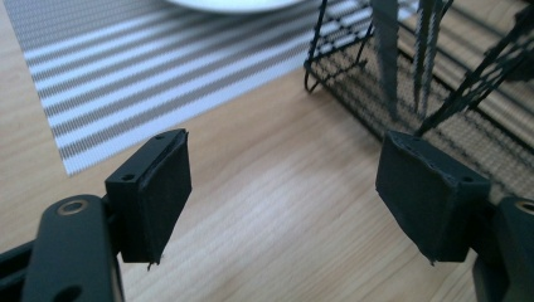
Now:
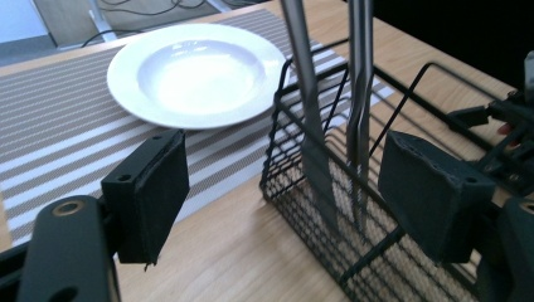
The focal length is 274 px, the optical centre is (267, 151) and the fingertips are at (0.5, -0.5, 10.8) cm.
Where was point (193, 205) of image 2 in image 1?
[226, 95]
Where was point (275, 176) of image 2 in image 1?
[320, 64]
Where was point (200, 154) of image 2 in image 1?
[234, 48]
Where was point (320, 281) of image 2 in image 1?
[370, 166]
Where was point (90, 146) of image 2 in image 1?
[115, 38]
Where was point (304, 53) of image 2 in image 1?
out of view
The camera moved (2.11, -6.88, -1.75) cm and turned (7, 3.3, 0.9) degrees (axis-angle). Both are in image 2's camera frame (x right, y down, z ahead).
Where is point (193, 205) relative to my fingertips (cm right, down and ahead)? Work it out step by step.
In image 1: (226, 95)
Lens distortion: small
Corrected for the turn = (226, 95) rotated by (-7, -3.3, -0.9) degrees = (210, 130)
Disparity in y = 130 − 205 = -75 px
Pixels from centre = 130 − 151 = -21 px
Depth = (focal length × move down − pixels from centre × move ahead) / disparity = (274 × (-6.88) − (-21) × (-1.75)) / (-75) = (-1885.12 − 36.75) / (-75) = -1921.87 / (-75) = 25.6 cm
Right of the camera = (x − centre x) × depth / focal length = (193 − 267) × 25.6 / 274 = -6.9 cm
Down from the camera = (y − centre y) × depth / focal length = (205 − 151) × 25.6 / 274 = 5.0 cm
Offset = (right, down, depth) − fingertips = (-6.9, 5.0, 25.6) − (0.5, -0.5, 10.8) = (-7.4, 5.5, 14.8) cm
Is that point where the fingertips would close? no
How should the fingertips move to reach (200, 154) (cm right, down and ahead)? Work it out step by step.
In image 1: (234, 48)
Lens distortion: small
Corrected for the turn = (234, 48) rotated by (-7, -3.3, -0.9) degrees = (218, 85)
Disparity in y = 85 − 154 = -69 px
Pixels from centre = 85 − 151 = -66 px
Depth = (focal length × move down − pixels from centre × move ahead) / disparity = (274 × (-6.88) − (-66) × (-1.75)) / (-69) = (-1885.12 − 115.5) / (-69) = -2000.62 / (-69) = 29.0 cm
Right of the camera = (x − centre x) × depth / focal length = (200 − 267) × 29.0 / 274 = -7.1 cm
Down from the camera = (y − centre y) × depth / focal length = (154 − 151) × 29.0 / 274 = 0.3 cm
Offset = (right, down, depth) − fingertips = (-7.1, 0.3, 29.0) − (0.5, -0.5, 10.8) = (-7.6, 0.8, 18.2) cm
Is that point where the fingertips would close? no
